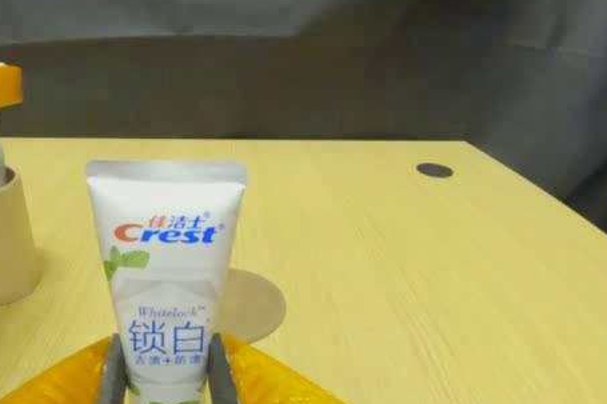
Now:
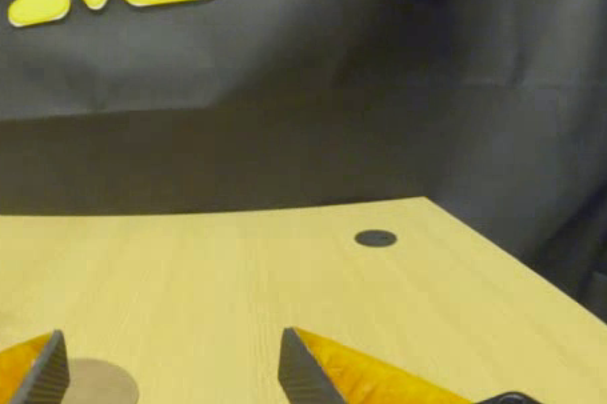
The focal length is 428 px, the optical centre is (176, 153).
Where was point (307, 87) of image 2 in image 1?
[377, 30]
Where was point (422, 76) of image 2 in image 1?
[475, 32]
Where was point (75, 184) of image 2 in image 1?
[147, 108]
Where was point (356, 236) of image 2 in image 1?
[418, 167]
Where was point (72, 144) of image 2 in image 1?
[148, 68]
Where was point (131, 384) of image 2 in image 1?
[274, 289]
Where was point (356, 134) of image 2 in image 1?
[415, 77]
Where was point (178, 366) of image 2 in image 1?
[307, 264]
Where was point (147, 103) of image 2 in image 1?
[228, 32]
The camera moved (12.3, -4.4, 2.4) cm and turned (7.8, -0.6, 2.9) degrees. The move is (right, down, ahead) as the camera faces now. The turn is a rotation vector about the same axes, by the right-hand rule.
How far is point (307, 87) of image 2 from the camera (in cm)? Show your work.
Same point in image 1: (377, 30)
Lens distortion: too large to triangulate
Estimated depth ~ 59.0 cm
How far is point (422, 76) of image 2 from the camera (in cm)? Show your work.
Same point in image 1: (475, 32)
Lens distortion: too large to triangulate
Estimated depth ~ 54.5 cm
